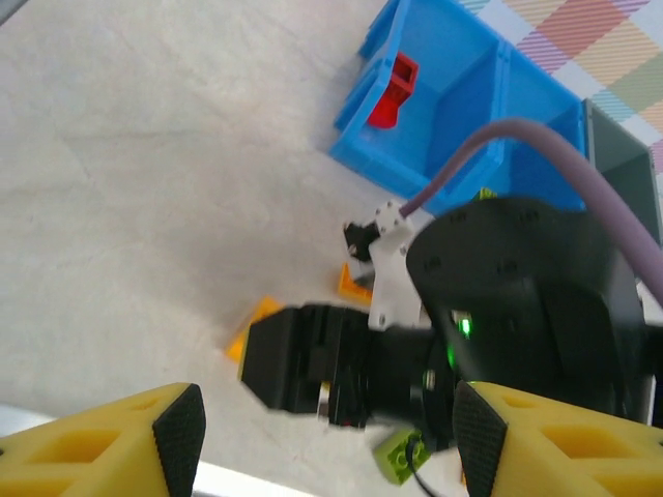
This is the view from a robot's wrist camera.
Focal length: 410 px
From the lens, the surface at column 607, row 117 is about 574 millimeters away.
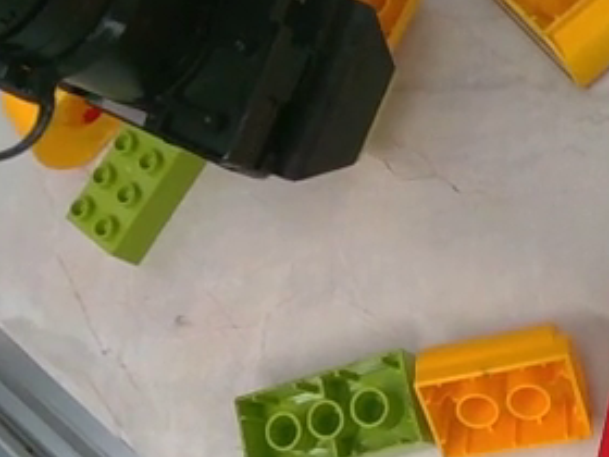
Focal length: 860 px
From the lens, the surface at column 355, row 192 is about 327 millimeters away.
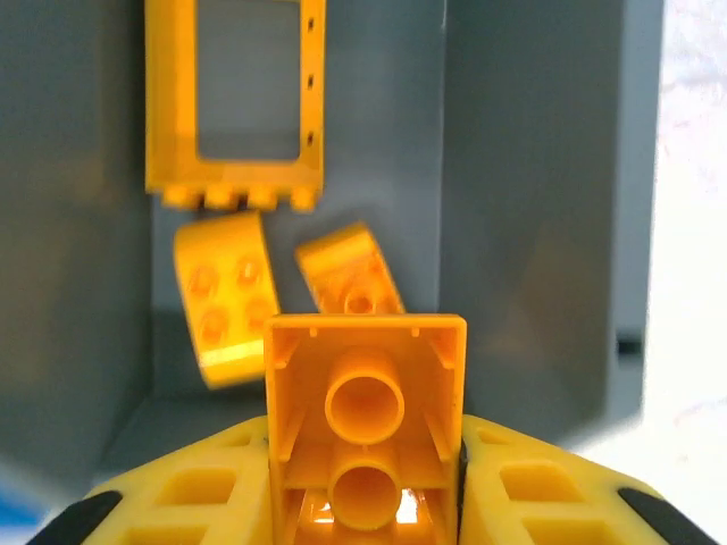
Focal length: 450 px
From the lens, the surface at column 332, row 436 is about 78 millimeters away.
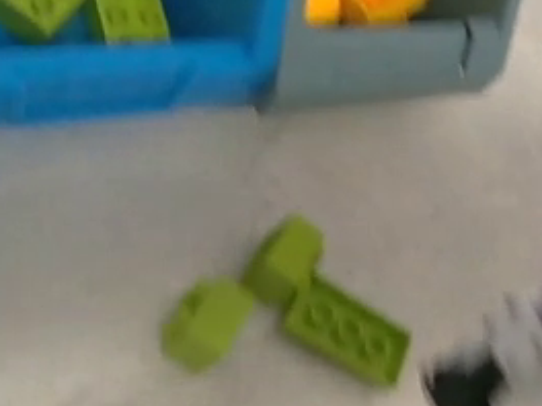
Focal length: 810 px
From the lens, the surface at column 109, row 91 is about 341 millimeters away.
